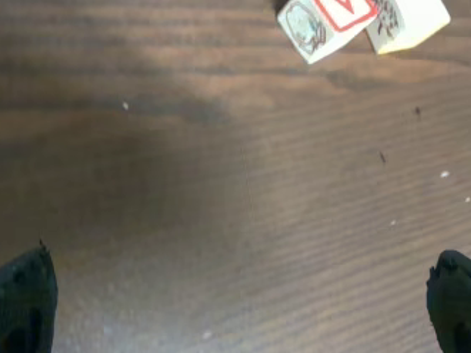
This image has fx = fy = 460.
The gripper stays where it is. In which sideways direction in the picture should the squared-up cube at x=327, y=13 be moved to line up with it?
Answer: Left.
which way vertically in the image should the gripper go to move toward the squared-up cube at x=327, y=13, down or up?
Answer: Up.
